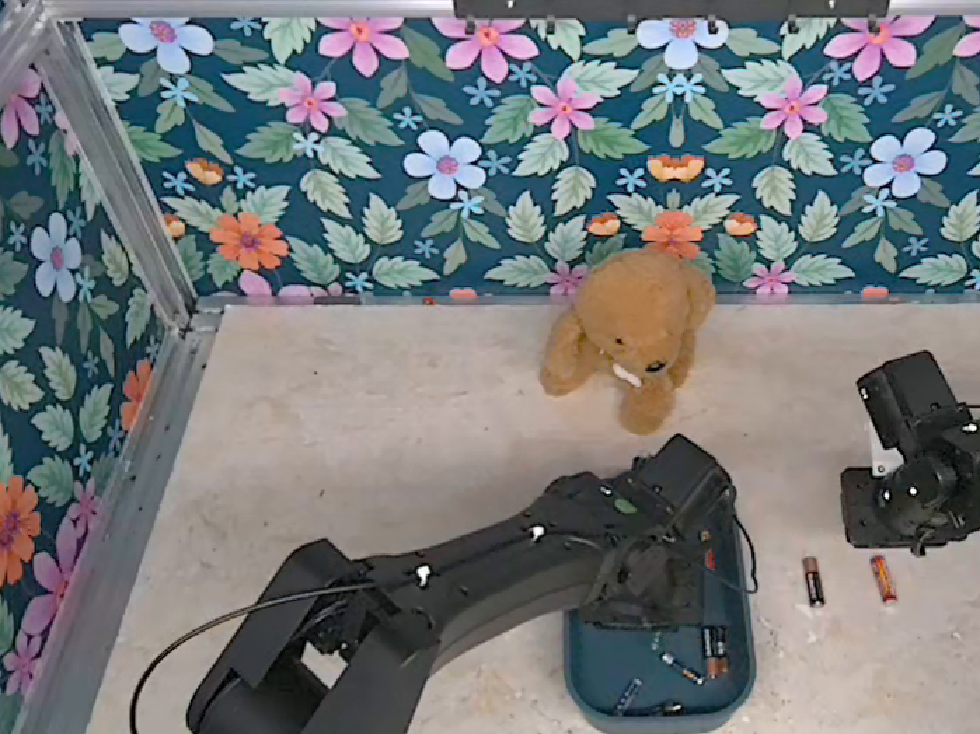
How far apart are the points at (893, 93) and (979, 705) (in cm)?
60.9
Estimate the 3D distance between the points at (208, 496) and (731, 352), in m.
0.590
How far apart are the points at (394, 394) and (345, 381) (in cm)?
6.4
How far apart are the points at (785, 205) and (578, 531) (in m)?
0.641
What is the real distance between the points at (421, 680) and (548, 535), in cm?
14.7
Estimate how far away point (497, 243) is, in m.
1.197
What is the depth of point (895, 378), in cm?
77.9
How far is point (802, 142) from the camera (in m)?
1.102
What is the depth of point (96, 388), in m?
1.110
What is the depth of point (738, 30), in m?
0.999
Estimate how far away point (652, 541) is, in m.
0.690
